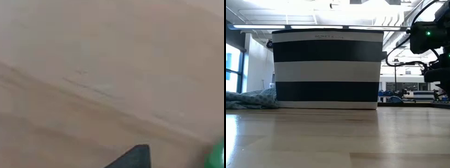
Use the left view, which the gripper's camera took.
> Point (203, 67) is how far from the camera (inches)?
4.2 in
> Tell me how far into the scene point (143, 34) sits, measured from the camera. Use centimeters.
10.6 cm
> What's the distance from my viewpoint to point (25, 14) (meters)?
0.109 m
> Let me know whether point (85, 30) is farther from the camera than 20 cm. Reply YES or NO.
NO
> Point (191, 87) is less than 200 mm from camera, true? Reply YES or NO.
YES
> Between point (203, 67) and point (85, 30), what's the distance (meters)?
0.036 m
